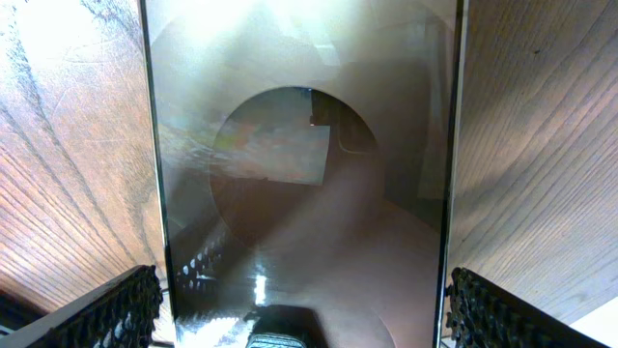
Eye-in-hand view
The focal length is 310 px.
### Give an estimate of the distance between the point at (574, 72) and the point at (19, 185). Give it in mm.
That's roughly 311mm.

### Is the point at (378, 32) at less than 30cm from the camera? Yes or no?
yes

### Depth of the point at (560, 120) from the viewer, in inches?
I'd estimate 7.5in.

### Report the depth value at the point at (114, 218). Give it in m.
Looks like 0.206m.

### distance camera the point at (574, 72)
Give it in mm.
Roughly 165mm.

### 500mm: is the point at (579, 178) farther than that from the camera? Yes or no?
no

